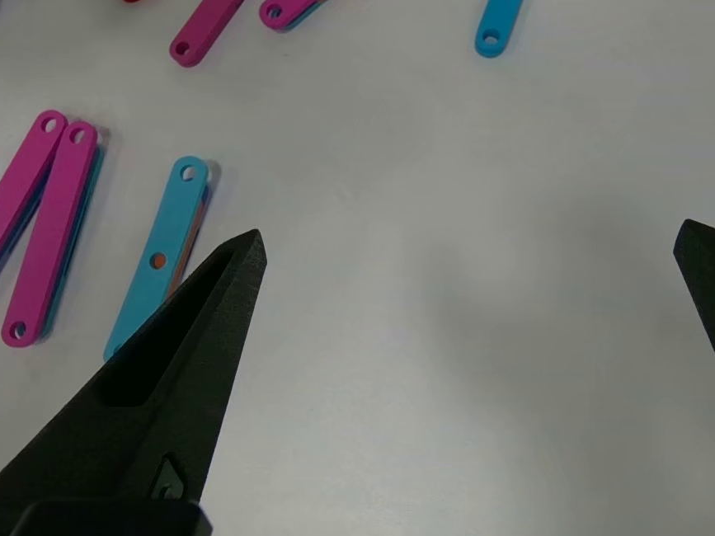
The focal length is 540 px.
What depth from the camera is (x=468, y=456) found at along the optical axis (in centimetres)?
25.0

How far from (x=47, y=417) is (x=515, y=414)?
24.3cm

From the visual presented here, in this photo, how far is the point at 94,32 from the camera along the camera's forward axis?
1.174 feet

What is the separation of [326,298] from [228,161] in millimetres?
101

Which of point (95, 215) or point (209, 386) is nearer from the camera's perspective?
point (209, 386)

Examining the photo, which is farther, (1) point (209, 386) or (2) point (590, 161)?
(2) point (590, 161)

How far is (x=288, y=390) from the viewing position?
10.93 inches

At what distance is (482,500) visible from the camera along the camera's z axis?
24.4 centimetres

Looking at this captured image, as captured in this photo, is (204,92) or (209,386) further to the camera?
(204,92)

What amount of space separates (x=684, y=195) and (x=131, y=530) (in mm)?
279

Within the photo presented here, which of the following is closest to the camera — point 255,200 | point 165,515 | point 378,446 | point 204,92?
point 165,515

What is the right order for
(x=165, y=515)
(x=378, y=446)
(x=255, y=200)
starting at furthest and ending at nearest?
(x=255, y=200) → (x=378, y=446) → (x=165, y=515)

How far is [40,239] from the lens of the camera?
1.039 ft

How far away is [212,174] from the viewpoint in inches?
12.46

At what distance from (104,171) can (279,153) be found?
105mm

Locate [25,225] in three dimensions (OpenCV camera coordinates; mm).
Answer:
(-187, -24, 333)

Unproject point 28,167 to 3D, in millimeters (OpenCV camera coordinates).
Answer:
(-184, -57, 329)

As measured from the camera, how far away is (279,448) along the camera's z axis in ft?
0.892

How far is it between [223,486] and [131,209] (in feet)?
0.527

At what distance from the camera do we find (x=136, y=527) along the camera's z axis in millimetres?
66

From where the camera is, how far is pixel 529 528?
9.31 inches

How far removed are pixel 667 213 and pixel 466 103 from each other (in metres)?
0.122

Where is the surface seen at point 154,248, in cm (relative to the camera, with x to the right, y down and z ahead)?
(-10.5, -1.0, 30.0)
